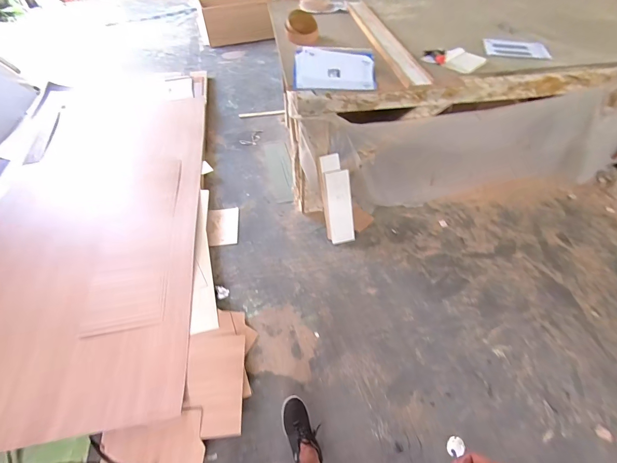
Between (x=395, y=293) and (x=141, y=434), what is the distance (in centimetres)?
126.2

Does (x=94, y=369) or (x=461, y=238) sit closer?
(x=94, y=369)

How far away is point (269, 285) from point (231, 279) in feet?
0.68

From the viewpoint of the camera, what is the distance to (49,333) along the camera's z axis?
1361 mm

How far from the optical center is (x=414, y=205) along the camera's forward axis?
77.36 inches

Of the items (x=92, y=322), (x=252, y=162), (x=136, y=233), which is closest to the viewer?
(x=92, y=322)

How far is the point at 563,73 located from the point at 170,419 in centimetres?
234.0

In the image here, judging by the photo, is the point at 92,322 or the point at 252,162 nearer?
the point at 92,322

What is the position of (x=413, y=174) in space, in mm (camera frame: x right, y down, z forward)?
(639, -346, 1864)

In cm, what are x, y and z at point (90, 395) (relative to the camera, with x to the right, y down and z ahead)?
(-86.2, 64.8, 121.1)

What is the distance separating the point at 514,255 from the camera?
1736 mm

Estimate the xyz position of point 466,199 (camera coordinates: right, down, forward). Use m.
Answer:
(1.018, -0.206, 1.975)

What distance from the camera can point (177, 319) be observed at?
1413mm

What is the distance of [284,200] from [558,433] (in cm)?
180.8

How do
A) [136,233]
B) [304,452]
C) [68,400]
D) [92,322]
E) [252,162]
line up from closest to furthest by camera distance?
[304,452], [68,400], [92,322], [136,233], [252,162]

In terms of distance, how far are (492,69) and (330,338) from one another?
1.46 metres

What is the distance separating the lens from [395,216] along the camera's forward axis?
74.16 inches

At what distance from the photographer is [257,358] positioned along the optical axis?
1373 mm

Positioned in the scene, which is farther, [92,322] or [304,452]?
[92,322]

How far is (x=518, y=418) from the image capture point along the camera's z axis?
4.072 feet

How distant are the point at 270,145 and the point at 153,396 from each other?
1822mm

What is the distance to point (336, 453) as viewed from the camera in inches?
46.19

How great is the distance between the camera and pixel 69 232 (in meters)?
1.83
